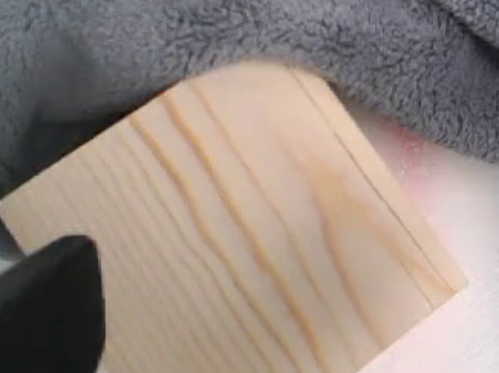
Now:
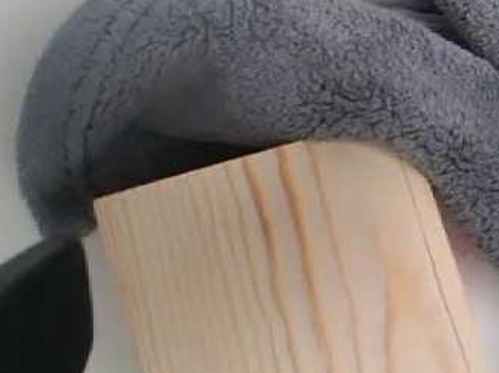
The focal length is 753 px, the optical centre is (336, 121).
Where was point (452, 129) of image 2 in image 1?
[323, 19]
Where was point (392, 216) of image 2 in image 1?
[297, 124]
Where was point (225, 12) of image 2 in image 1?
out of view
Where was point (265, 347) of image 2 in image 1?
[211, 289]
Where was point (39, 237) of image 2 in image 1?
out of view
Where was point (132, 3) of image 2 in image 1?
out of view
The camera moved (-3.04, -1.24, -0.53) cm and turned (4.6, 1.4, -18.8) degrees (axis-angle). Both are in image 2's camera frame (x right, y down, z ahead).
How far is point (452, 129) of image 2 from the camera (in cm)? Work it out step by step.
In image 1: (323, 19)
Lens distortion: small
With the camera's turn undone = (323, 19) rotated by (-4.6, -1.4, 18.8) degrees = (329, 77)
Disparity in x = 329 - 452 = -123 px
Pixels from centre = 329 - 336 = -7 px
Depth = (focal length * move right - pixels from centre * move ahead) / disparity = (753 * (-3.04) - (-7) * (-0.53)) / (-123) = (-2289.12 - 3.71) / (-123) = -2292.83 / (-123) = 18.6 cm
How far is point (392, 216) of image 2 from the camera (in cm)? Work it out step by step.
In image 1: (297, 124)
Lens distortion: small
With the camera's turn undone = (297, 124) rotated by (-4.6, -1.4, 18.8) degrees = (270, 168)
Disparity in x = 270 - 392 = -122 px
Pixels from centre = 270 - 336 = -66 px
Depth = (focal length * move right - pixels from centre * move ahead) / disparity = (753 * (-3.04) - (-66) * (-0.53)) / (-122) = (-2289.12 - 34.98) / (-122) = -2324.1 / (-122) = 19.1 cm
